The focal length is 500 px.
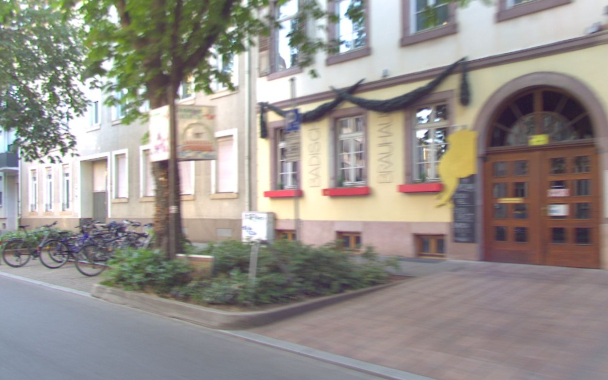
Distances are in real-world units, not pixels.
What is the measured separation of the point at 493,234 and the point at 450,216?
101 cm

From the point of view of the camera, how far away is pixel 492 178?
10.8m

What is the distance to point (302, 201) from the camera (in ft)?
47.4

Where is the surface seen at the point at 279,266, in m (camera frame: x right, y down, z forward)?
(-0.40, 1.21, 8.13)

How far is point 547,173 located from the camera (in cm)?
1000

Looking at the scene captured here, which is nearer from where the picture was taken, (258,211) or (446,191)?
(446,191)

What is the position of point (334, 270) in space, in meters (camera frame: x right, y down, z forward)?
(0.50, 1.26, 7.89)

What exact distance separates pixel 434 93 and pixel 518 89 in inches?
75.6

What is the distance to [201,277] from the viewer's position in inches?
307

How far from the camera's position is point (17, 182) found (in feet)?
103

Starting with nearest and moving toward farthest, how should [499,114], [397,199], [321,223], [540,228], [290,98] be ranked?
[540,228]
[499,114]
[397,199]
[321,223]
[290,98]

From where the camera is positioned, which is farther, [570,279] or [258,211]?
[258,211]

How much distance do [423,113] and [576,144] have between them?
386cm

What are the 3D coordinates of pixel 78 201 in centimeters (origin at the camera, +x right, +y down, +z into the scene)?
(-1124, 59, 2536)

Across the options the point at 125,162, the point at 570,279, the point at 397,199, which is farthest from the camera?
the point at 125,162

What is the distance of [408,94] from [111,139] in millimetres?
15682

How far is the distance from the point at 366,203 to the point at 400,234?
1279 millimetres

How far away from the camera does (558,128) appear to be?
12142mm

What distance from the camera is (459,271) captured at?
9.67 m

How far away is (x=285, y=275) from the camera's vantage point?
26.9ft

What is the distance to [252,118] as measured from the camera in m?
16.2

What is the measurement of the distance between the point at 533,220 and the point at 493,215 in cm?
88

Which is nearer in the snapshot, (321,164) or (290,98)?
(321,164)
